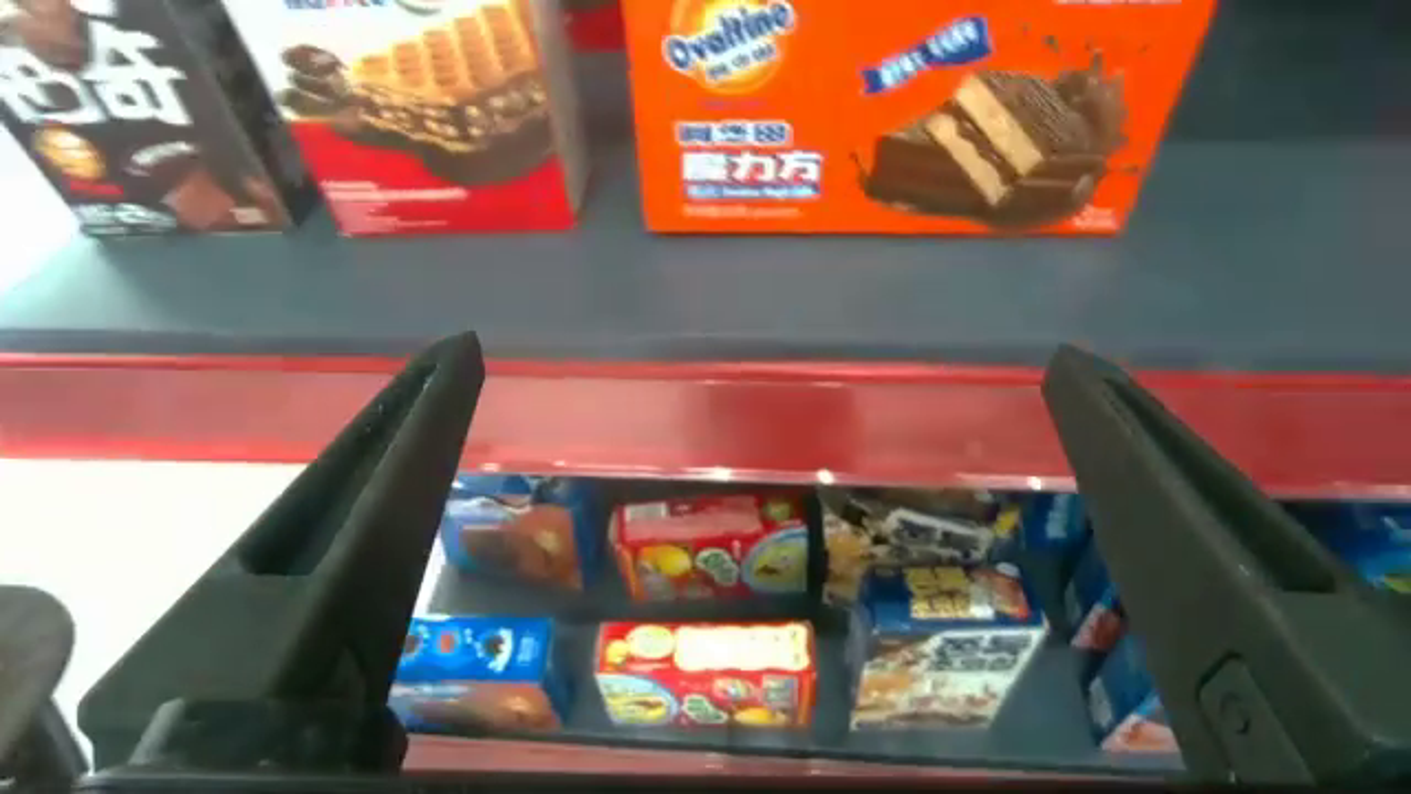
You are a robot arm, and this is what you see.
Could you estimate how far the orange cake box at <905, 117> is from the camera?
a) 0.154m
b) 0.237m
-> b
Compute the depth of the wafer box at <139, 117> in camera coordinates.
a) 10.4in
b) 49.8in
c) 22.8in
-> a
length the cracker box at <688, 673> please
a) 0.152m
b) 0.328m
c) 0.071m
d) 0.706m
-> a
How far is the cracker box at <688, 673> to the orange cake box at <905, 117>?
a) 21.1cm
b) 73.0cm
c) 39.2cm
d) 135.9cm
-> c
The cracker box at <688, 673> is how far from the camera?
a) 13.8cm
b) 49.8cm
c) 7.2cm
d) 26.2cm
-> b
